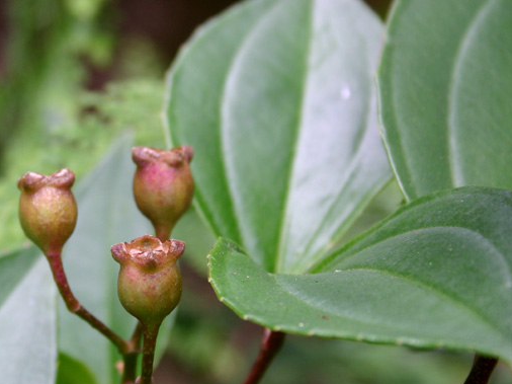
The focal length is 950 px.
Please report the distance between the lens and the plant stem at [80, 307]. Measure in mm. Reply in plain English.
Relative to the camera, the plant stem at [80, 307] sits at a depth of 82 millimeters.
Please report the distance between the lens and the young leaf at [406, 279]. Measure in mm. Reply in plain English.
Relative to the camera, the young leaf at [406, 279] sits at a depth of 69 millimeters.
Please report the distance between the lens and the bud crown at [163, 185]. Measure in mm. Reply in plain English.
Relative to the camera, the bud crown at [163, 185] sits at a depth of 86 millimeters.
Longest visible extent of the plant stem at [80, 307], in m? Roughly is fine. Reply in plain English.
The true length of the plant stem at [80, 307], not its pixel size, is 0.01 meters.
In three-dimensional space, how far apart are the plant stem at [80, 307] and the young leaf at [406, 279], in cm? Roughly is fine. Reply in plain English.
The direct distance between the plant stem at [80, 307] and the young leaf at [406, 279] works out to 3 centimeters.
